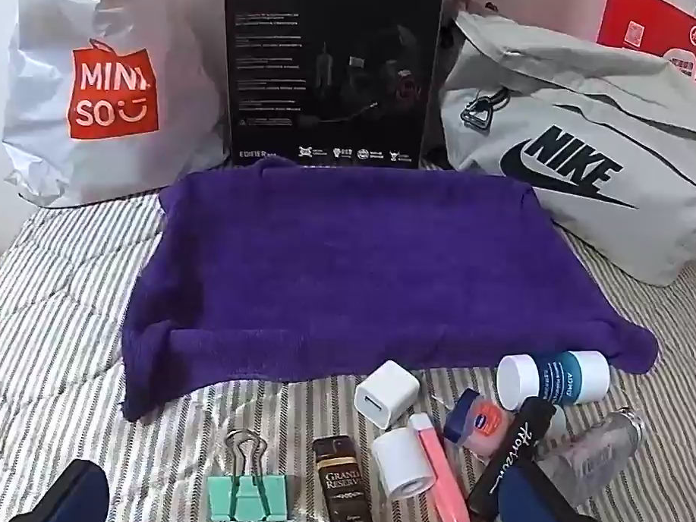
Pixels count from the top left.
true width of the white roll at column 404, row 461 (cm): 2.6
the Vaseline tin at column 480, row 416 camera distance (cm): 25.7
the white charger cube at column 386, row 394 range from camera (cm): 26.2
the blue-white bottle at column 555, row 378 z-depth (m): 0.260
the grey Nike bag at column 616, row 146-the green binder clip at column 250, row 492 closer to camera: green binder clip
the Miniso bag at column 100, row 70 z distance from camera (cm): 32.6
